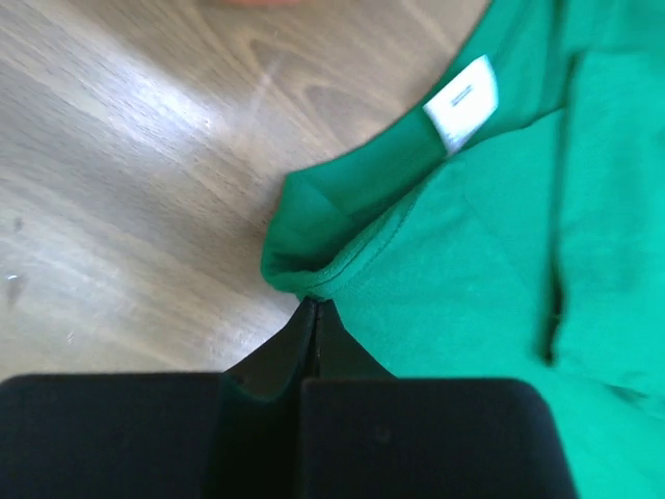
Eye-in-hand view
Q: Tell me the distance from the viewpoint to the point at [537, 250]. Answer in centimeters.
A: 21.7 cm
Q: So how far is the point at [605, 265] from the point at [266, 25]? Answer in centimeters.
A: 21.1 cm
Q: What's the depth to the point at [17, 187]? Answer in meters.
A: 0.146 m
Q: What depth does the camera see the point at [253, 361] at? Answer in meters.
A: 0.088 m
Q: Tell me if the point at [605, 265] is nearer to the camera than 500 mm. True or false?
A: true
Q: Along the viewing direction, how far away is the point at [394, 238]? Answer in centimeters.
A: 18.4 cm
